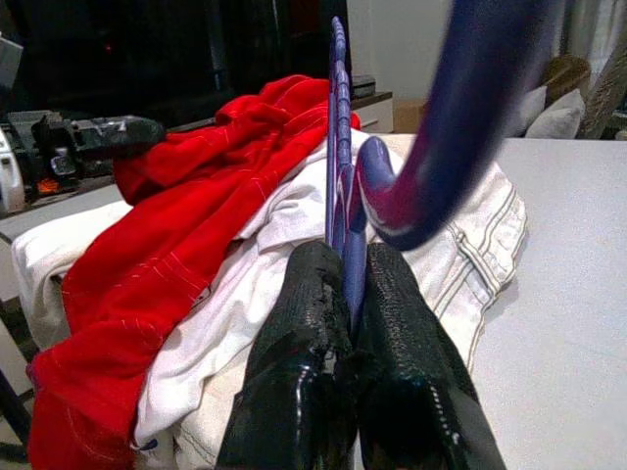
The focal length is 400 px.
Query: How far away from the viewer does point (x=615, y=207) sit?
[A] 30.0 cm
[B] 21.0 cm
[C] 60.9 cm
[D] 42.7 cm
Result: [D] 42.7 cm
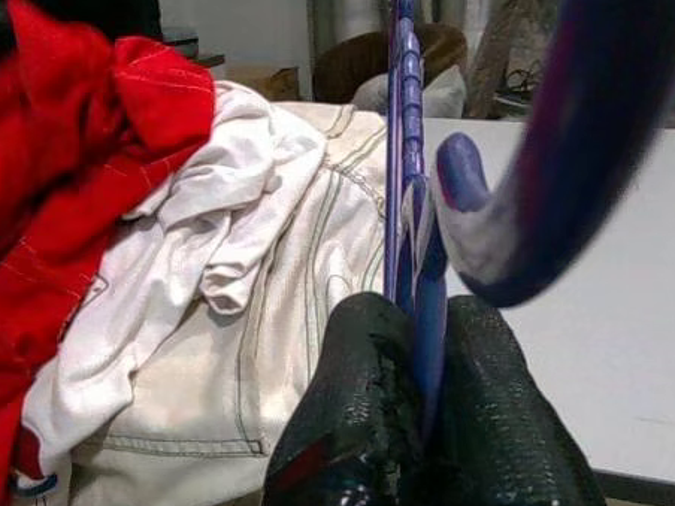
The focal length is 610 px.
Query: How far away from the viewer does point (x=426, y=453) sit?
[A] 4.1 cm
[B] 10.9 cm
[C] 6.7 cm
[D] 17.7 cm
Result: [C] 6.7 cm
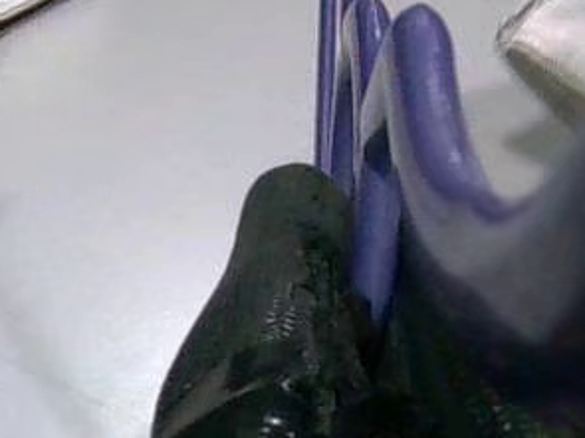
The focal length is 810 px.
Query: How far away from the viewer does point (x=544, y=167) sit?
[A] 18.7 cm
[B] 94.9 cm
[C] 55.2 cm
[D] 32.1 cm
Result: [D] 32.1 cm
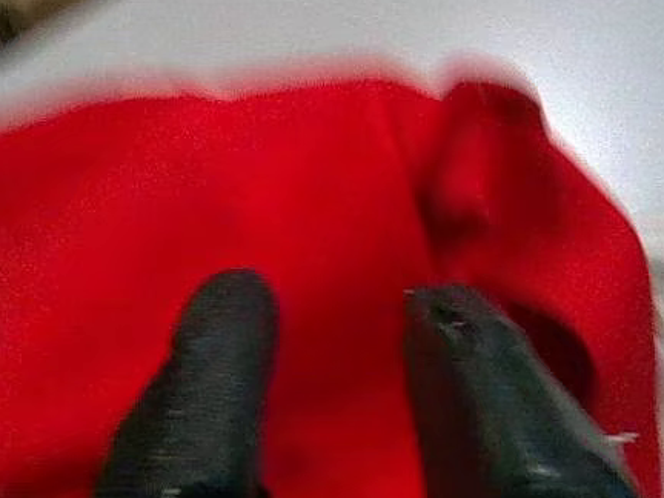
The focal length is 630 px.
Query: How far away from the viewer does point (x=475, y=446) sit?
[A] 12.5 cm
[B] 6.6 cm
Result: [B] 6.6 cm
